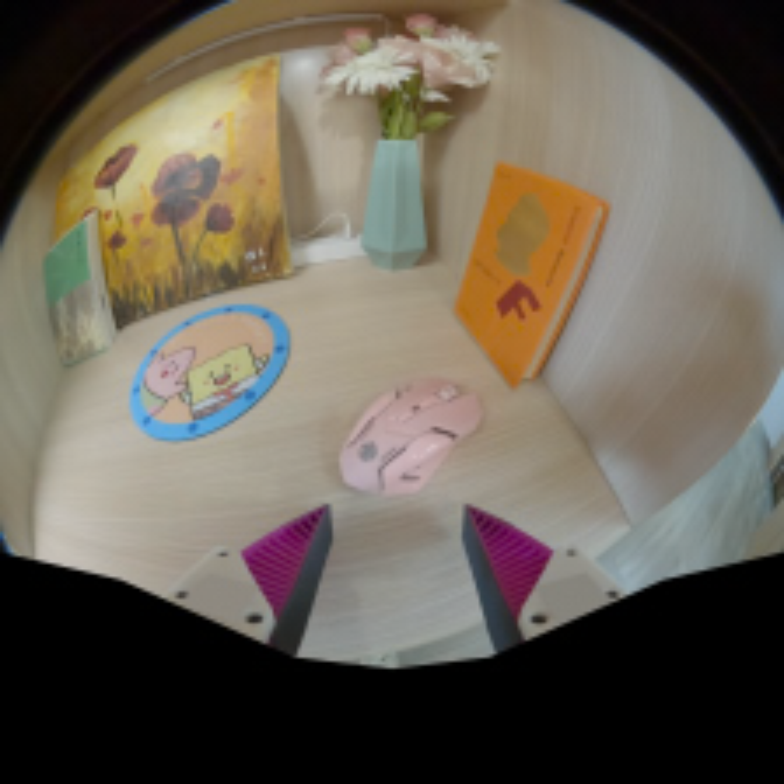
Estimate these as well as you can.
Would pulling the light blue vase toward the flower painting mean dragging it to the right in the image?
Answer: no
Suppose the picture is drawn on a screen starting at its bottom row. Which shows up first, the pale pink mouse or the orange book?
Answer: the pale pink mouse
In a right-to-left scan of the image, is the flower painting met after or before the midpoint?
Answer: after
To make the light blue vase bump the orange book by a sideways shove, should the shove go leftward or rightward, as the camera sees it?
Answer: rightward
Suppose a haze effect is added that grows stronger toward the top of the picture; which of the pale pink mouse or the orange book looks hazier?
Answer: the orange book
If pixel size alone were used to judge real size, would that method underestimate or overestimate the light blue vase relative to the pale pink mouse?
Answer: underestimate
